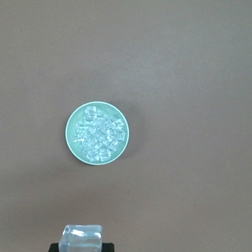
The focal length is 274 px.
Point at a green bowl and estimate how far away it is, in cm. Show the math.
Position in the image: (97, 135)
Endpoints: (65, 133), (129, 133)
Apparent size = 129 - 65 = 64 px
Real size: about 13.7 cm
Depth = focal length * real size / apparent size = 274 * 13.7 / 64 = 58.7 cm
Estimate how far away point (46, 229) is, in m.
0.670
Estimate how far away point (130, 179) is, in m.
0.642
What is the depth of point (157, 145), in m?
0.627
